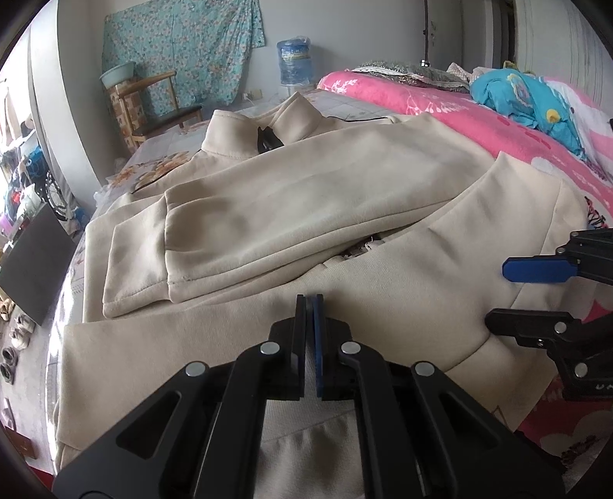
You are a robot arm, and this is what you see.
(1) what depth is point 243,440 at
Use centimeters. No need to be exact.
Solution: 4 cm
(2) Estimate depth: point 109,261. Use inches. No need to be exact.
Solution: 6 in
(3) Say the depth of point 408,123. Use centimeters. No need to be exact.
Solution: 30 cm
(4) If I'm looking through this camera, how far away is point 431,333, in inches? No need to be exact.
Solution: 4 in
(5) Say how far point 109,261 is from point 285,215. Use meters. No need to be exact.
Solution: 0.16 m
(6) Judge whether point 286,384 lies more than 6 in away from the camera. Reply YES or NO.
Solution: NO
